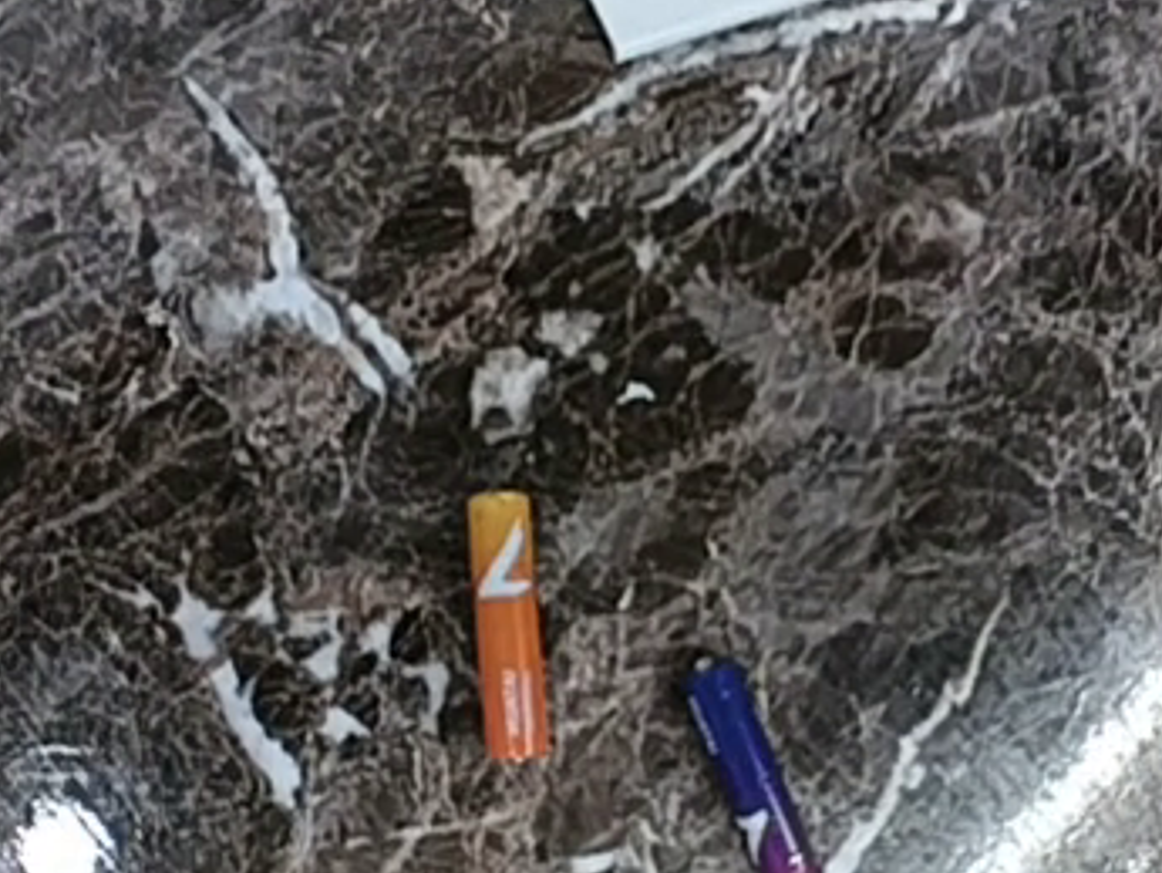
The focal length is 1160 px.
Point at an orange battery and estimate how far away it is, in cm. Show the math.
Position in the image: (506, 578)
Endpoints: (500, 492), (519, 761)
Size in pixels = sqrt((519 - 500)^2 + (761 - 492)^2) = 270 px
Real size: about 4.4 cm
Depth = focal length * real size / size in pixels = 1160 * 4.4 / 270 = 18.9 cm
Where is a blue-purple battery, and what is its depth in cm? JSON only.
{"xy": [722, 706], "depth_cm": 18.6}
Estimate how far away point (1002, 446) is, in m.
0.215
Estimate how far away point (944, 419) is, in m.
0.213
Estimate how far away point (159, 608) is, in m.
0.177
